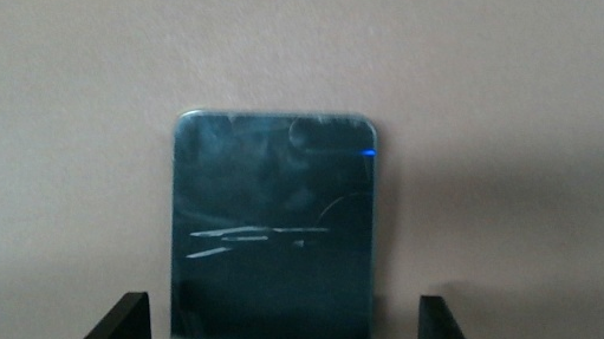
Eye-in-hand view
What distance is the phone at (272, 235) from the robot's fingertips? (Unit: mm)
26 mm

